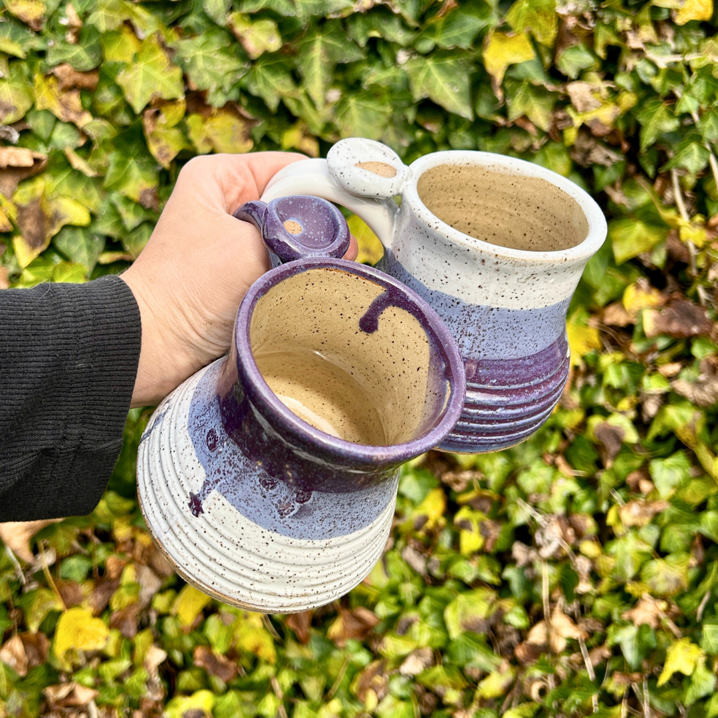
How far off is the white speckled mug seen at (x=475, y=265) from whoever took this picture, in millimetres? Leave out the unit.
359
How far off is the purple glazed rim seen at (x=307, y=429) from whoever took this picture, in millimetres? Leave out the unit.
305
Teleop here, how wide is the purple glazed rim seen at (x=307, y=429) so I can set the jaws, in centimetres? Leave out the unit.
7.8
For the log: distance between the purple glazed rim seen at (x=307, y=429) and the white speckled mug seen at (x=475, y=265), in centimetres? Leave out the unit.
9.7
